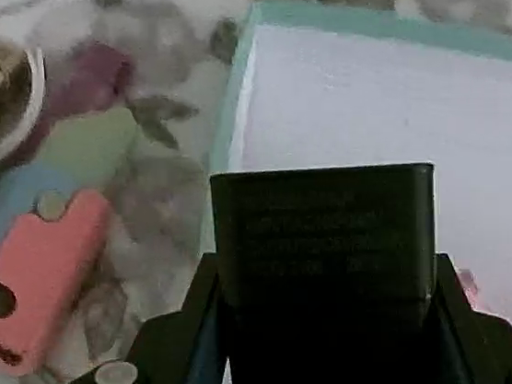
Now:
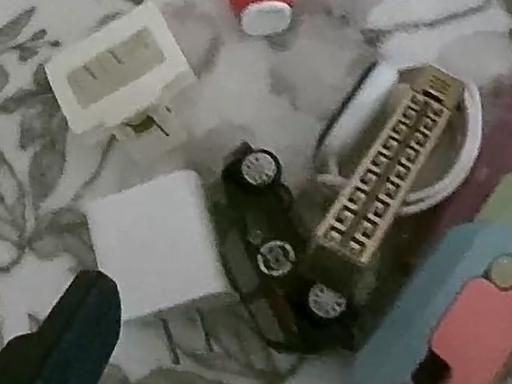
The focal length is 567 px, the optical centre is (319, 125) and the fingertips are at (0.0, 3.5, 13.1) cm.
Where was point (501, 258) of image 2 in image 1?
[46, 193]
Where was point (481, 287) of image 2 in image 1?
[29, 220]
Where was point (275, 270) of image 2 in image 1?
out of view
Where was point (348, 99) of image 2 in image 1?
out of view
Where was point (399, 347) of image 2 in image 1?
out of view
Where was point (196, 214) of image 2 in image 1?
out of view
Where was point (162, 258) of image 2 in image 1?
out of view
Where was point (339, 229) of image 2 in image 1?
out of view
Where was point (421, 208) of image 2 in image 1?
out of view
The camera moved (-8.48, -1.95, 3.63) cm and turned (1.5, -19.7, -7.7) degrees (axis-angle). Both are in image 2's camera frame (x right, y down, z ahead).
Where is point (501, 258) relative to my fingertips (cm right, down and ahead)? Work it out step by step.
In image 1: (46, 193)
Lens distortion: too large to triangulate
Estimated depth ≈ 15.9 cm
Right of the camera ≈ 5.4 cm
Down from the camera ≈ 3.9 cm
Offset = (right, down, depth) - fingertips = (5.4, 3.9, 15.9) - (0.0, 3.5, 13.1) = (5.4, 0.4, 2.8) cm
If I closed now, would that point be between the fingertips? no
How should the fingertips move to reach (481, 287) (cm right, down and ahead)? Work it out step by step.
In image 1: (29, 220)
Lens distortion: too large to triangulate
Estimated depth ≈ 15.5 cm
Right of the camera ≈ 4.7 cm
Down from the camera ≈ 4.7 cm
Offset = (right, down, depth) - fingertips = (4.7, 4.7, 15.5) - (0.0, 3.5, 13.1) = (4.7, 1.2, 2.4) cm
If I closed now, would that point be between the fingertips? no
